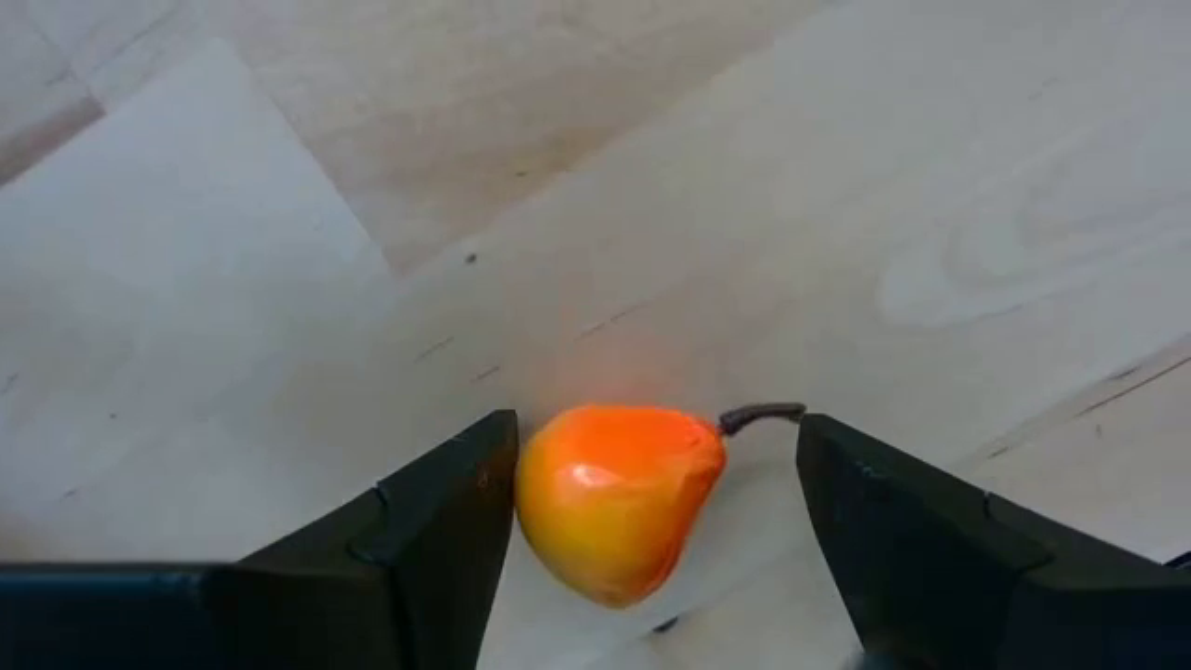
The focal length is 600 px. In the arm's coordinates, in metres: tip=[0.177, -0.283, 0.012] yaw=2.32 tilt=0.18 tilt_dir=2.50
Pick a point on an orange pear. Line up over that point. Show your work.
Orange pear: at (615, 501)
Where the gripper would land: (654, 444)
Error right in the image ≈ -0.011 m
Error up in the image ≈ 0.002 m
Image right, in the arm's axes = (cos(yaw), sin(yaw)) = (cos(2.32), sin(2.32)) = (-0.681, 0.732)
Image up, in the arm's axes = (-sin(yaw), cos(yaw)) = (-0.732, -0.681)
Move = error right × image right + error up × image up = -0.011 × (-0.681, 0.732) + 0.002 × (-0.732, -0.681) = (0.006, -0.009) m
Goal = tip + move = (0.177, -0.283) + (0.006, -0.009) = (0.183, -0.292) m
Length of the move = √(0.006² + (-0.009)²) = 0.011 m
Lined up to begin with (within 0.02 m)? 0.011 < 0.02, so yes
